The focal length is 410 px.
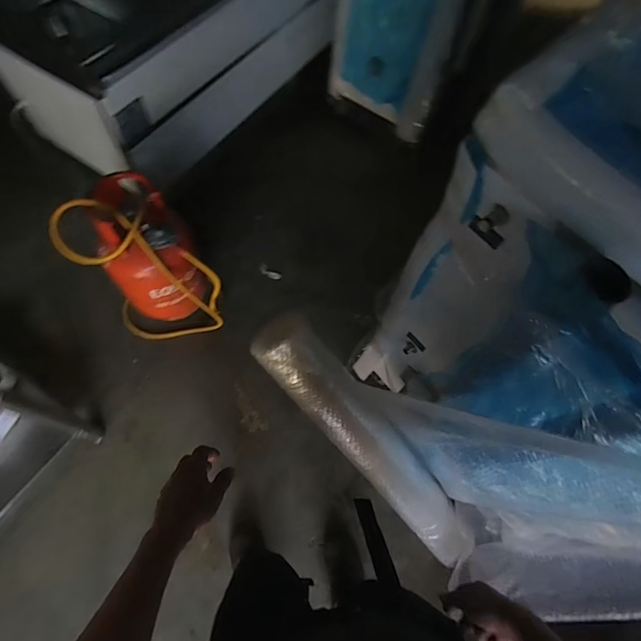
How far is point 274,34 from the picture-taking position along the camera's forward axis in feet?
5.532

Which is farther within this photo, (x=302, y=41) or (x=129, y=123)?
(x=302, y=41)

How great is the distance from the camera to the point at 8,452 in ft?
3.989

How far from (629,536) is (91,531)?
147.9 centimetres

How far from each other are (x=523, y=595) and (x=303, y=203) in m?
1.725

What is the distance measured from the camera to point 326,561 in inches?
50.68

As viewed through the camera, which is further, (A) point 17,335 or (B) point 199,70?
(A) point 17,335

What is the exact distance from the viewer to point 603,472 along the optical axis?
0.617 meters

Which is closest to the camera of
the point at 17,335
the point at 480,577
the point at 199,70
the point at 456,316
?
the point at 456,316

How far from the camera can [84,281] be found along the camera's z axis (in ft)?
4.942

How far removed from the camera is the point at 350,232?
2.041 meters

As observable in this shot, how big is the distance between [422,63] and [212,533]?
1891 millimetres

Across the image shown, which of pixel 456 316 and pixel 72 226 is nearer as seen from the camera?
pixel 456 316

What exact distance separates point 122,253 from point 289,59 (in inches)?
46.79

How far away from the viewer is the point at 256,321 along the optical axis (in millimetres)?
1610

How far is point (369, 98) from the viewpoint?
73.94 inches

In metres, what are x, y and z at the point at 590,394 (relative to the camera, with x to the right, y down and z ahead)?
(0.351, 0.096, 0.530)

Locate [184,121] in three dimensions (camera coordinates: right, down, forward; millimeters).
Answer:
(-470, -689, 1414)

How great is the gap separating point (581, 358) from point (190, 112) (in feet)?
4.671

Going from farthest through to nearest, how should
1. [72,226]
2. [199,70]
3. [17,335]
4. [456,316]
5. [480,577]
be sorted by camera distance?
[17,335] > [199,70] > [72,226] > [480,577] > [456,316]

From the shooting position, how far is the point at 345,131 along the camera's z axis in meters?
1.984

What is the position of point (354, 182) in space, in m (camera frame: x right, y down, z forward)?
(0.170, -0.691, 2.041)

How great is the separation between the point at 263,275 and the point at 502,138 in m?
1.254
